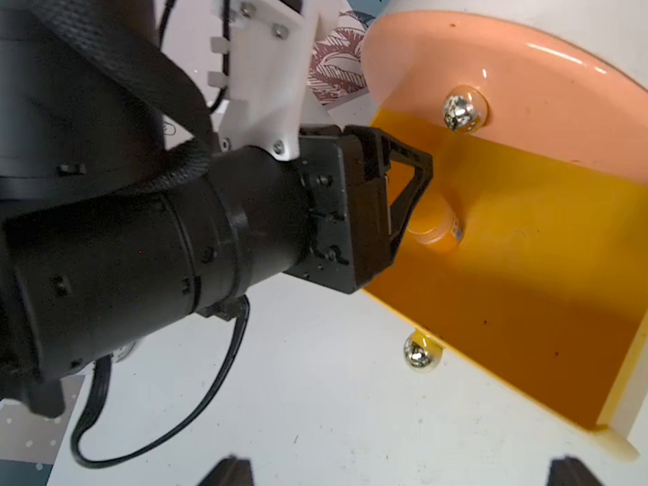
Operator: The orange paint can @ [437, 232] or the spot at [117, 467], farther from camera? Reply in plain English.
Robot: Looking at the orange paint can @ [437, 232] and the spot at [117, 467], the one further back is the spot at [117, 467].
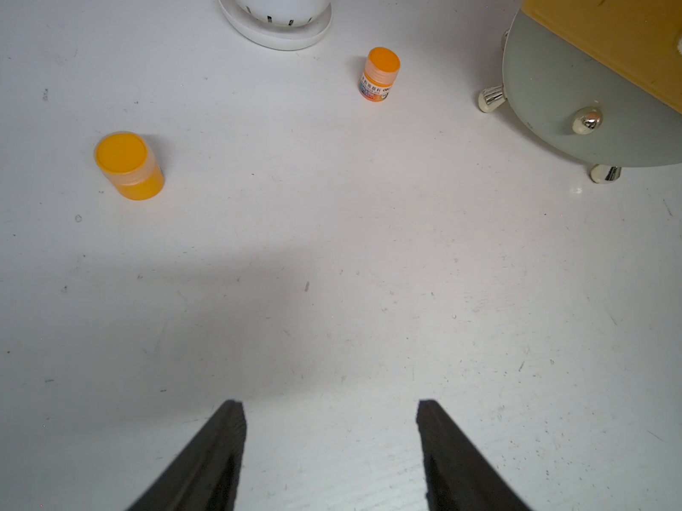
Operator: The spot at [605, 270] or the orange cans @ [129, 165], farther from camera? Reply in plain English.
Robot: Looking at the spot at [605, 270] and the orange cans @ [129, 165], the one further back is the spot at [605, 270].
